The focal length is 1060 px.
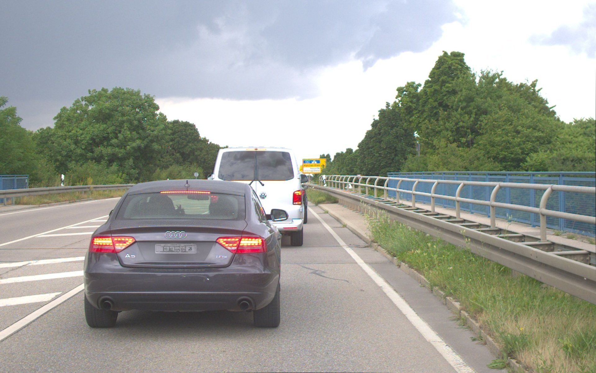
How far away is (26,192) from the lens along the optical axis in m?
42.2

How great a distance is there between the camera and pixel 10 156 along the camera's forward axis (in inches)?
1840

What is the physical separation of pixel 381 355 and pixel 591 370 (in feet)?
7.62

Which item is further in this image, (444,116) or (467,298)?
(444,116)

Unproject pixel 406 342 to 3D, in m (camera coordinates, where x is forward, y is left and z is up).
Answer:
(9.39, -0.98, -1.40)

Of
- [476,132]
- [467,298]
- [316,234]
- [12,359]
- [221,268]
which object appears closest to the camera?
[12,359]

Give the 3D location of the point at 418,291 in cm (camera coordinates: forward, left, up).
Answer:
(1332, -154, -135)

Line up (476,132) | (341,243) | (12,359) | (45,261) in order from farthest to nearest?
(476,132), (341,243), (45,261), (12,359)

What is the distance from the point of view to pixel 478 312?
10216 mm

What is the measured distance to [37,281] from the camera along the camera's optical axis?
14.2 m

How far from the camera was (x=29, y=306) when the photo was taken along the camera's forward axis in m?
11.7

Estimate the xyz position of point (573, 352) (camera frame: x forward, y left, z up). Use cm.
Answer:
(719, -188, -114)

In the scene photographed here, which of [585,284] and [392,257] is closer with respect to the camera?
[585,284]

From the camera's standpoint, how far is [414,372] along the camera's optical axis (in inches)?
312

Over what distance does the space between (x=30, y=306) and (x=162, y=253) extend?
10.1ft

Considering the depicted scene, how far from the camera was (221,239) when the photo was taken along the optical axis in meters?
9.14

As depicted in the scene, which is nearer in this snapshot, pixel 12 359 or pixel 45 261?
pixel 12 359

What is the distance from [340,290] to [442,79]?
140ft

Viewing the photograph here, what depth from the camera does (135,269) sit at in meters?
9.14

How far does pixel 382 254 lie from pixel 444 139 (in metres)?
34.6

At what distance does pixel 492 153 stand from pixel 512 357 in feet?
137

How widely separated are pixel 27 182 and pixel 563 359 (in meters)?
42.7

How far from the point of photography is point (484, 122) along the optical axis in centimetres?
5320
